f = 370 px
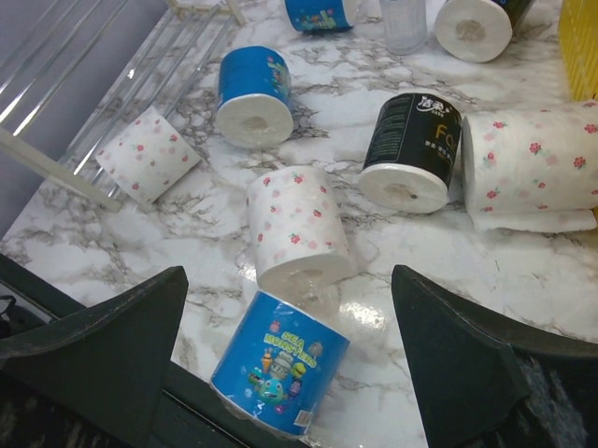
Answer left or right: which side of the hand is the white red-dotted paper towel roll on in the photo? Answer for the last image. right
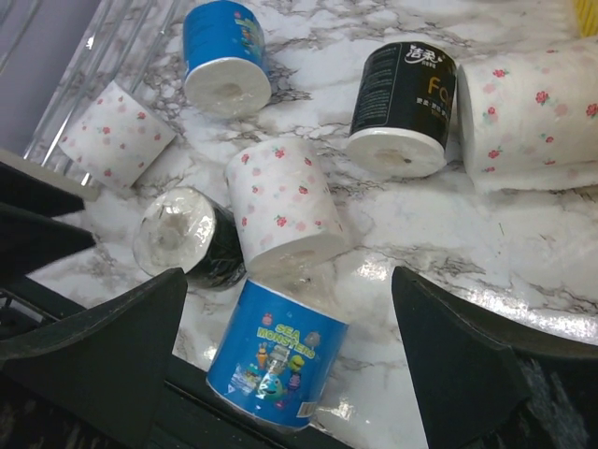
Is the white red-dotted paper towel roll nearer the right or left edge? right
